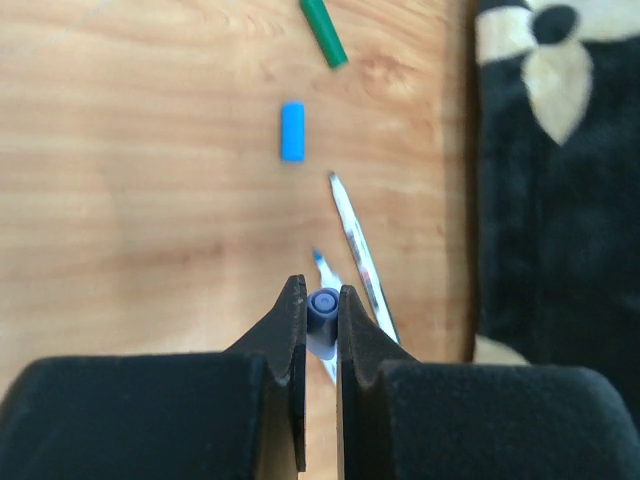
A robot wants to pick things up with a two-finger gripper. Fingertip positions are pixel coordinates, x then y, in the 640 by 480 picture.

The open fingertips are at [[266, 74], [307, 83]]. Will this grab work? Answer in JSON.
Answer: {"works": false, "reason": "misses"}

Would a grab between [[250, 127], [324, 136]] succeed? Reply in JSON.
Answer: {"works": true}

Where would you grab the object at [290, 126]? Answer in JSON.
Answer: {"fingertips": [[264, 130], [313, 138]]}

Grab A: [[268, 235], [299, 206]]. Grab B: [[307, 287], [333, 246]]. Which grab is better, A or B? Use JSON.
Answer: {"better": "B", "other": "misses"}

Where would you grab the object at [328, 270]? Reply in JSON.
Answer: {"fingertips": [[304, 284], [335, 250]]}

